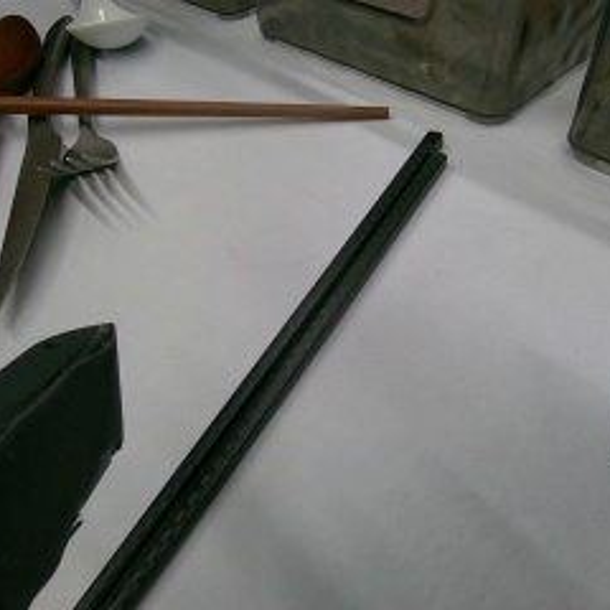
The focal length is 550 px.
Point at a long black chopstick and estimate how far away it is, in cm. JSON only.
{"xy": [163, 527], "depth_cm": 12.7}
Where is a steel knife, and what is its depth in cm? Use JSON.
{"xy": [34, 191], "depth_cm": 20.8}
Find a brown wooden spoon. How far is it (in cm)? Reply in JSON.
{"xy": [3, 62], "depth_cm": 27.1}
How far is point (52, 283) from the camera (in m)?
0.187
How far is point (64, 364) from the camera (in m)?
0.071
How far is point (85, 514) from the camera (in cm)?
13.2
